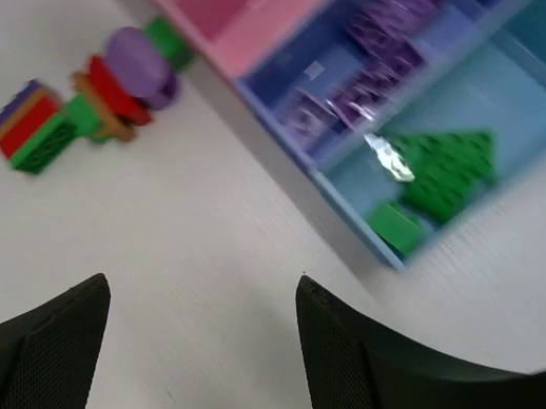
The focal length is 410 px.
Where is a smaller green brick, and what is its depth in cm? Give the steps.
Pixel: (162, 35)
Opposite edges: (151, 21), (188, 64)
Size in pixels = √((188 - 151)² + (64 - 21)²) = 57 px
Real size ≈ 4.2 cm
Depth = focal length × real size / size in pixels = 410 × 4.2 / 57 = 30.2 cm
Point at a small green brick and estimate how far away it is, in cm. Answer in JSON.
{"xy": [55, 135], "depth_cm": 34.4}
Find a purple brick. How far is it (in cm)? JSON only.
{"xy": [34, 84], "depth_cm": 34.2}
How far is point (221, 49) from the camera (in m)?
0.329
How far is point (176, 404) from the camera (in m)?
0.329
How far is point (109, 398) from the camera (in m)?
0.345
